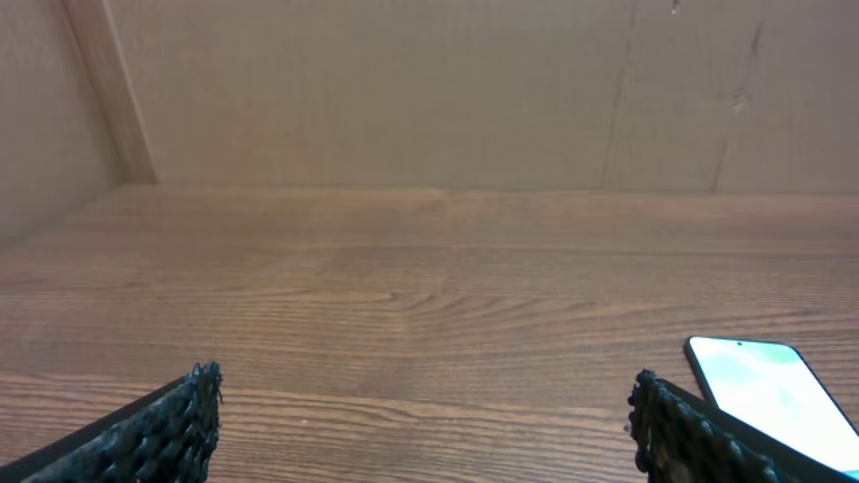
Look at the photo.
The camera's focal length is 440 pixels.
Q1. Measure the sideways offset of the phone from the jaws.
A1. right by 22.5 centimeters

